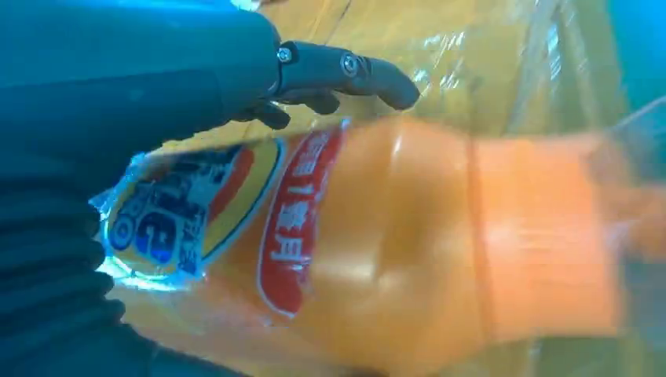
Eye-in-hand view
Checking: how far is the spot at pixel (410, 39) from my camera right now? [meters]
0.254
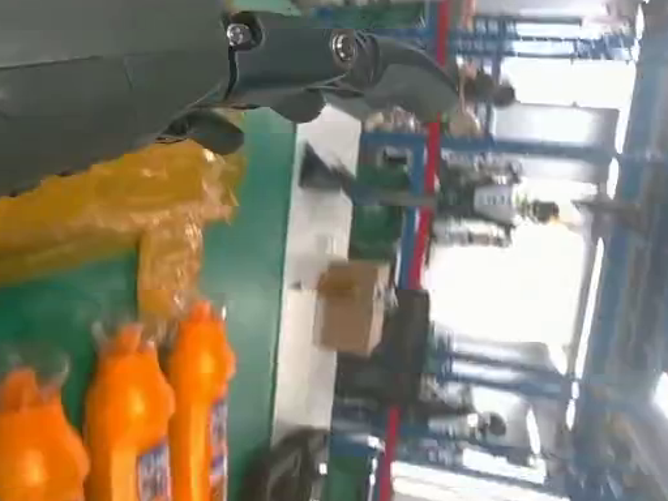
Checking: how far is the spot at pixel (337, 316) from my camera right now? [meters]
1.271
